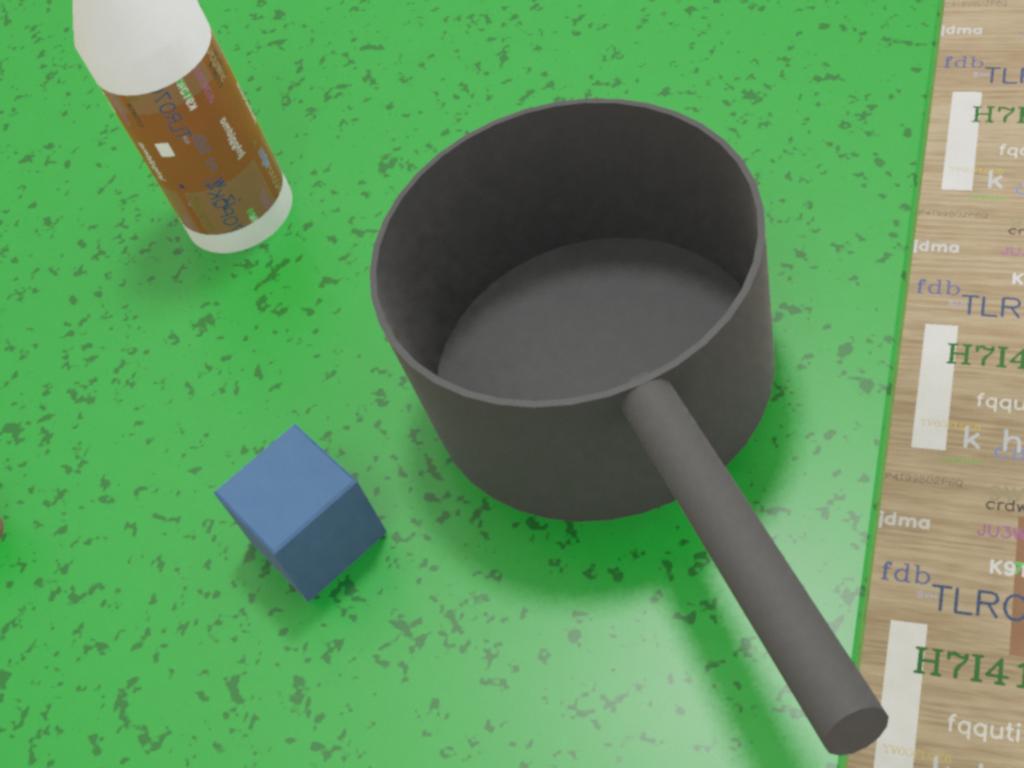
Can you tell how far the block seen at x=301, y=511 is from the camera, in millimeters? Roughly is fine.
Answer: 605
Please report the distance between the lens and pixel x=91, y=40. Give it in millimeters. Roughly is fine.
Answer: 663
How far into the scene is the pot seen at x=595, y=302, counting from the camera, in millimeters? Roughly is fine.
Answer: 692
